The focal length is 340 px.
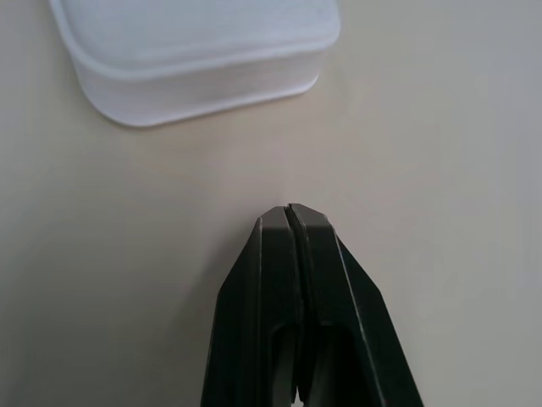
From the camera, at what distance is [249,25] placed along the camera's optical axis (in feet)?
0.295

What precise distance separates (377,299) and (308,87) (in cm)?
8.7

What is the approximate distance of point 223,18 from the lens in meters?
0.088

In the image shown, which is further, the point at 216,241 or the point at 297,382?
the point at 216,241

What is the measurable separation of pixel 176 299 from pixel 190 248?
15 millimetres

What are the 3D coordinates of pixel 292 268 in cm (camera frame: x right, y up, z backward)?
(0.5, -1.2, -6.4)

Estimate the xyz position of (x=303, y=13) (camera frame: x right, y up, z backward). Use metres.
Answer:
(0.011, 0.055, -0.096)

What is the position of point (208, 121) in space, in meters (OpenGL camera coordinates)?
(-0.018, 0.026, -0.107)

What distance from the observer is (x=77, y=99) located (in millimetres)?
99

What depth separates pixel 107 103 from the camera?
91 millimetres

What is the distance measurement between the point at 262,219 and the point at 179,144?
4.1cm

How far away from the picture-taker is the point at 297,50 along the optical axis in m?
0.096

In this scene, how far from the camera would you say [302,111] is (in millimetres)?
123

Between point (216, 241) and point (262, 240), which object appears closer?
point (262, 240)

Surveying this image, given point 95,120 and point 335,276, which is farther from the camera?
point 95,120

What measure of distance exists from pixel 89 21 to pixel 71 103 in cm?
2.8

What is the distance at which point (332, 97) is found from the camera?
129mm

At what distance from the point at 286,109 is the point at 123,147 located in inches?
2.25

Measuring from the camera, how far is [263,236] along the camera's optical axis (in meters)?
0.072

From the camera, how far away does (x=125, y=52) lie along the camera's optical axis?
7.9 cm

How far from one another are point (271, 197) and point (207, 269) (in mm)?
29
